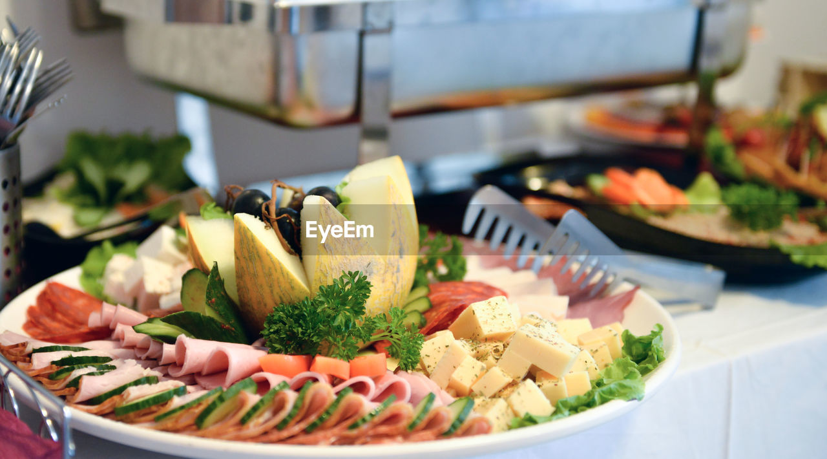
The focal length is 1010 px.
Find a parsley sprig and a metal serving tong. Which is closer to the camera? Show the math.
Parsley sprig: at (341, 324), depth ~ 57.9 cm
Metal serving tong: at (584, 249), depth ~ 71.9 cm
Depths: 57.9 < 71.9
Closer: parsley sprig
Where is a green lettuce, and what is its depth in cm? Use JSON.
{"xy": [612, 379], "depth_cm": 59.2}
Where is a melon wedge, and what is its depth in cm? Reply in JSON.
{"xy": [345, 258], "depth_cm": 60.5}
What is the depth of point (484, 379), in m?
0.58
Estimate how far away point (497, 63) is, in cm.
93.0
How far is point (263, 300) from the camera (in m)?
0.60
